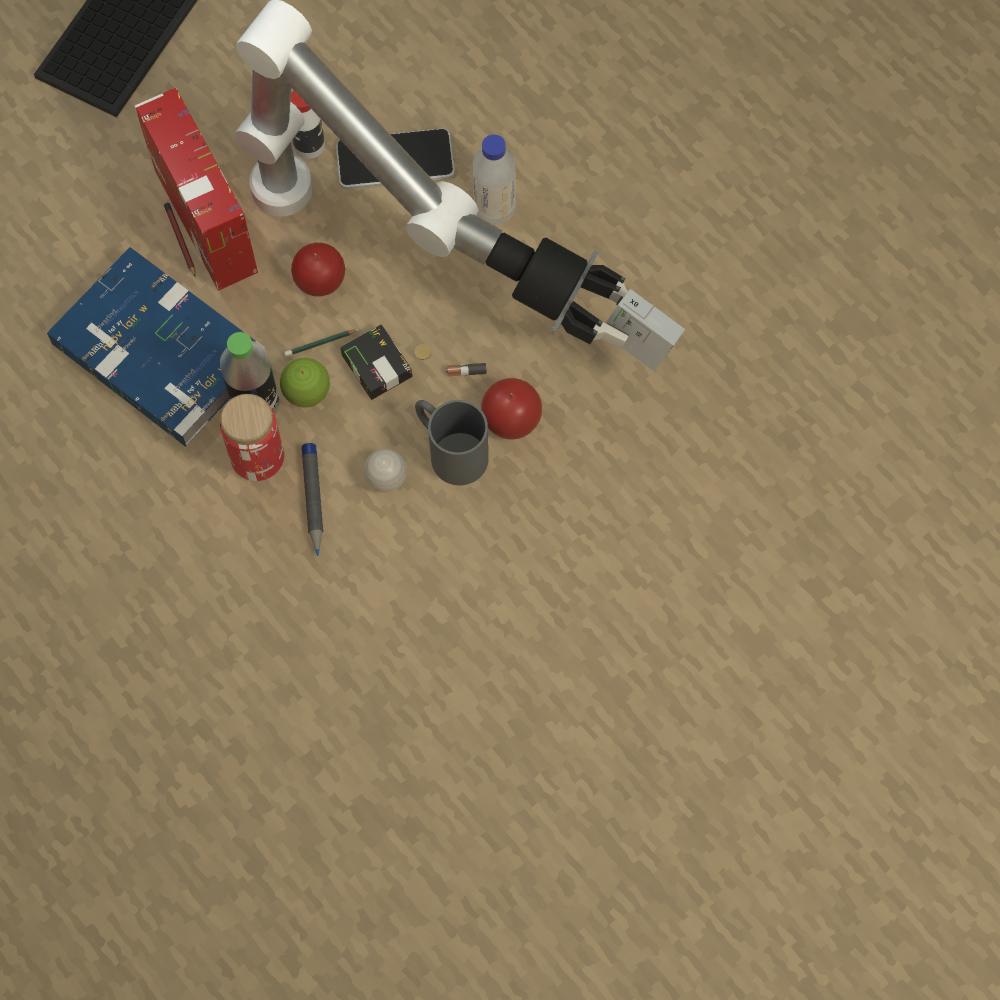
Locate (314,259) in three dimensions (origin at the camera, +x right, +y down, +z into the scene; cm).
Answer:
(-23.7, -30.8, 276.8)

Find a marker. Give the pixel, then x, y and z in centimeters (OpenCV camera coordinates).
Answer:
(312, 494), at (-23.4, -0.7, 270.1)

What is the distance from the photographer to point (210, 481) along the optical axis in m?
2.728

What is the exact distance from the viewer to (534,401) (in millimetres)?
2699

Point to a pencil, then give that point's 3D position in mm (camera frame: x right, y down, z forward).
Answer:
[179, 238], at (-421, -344, 2844)

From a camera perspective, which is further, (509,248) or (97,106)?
(97,106)

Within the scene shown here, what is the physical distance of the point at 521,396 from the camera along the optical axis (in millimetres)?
2692

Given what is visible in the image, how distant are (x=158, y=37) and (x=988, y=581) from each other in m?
1.322

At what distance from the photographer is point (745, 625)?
265.5cm

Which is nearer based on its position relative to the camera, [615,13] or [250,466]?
[250,466]

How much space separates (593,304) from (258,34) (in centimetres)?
59.2

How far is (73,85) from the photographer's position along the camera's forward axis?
2.922m

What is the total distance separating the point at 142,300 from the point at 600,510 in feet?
2.128

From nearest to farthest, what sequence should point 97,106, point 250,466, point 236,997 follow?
point 236,997 → point 250,466 → point 97,106

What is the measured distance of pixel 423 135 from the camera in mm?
2898

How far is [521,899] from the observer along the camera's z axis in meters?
2.535

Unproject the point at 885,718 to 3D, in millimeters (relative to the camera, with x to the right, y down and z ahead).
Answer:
(465, 264, 2612)

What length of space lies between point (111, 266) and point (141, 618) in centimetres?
47.3

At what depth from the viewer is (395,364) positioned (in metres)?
2.757
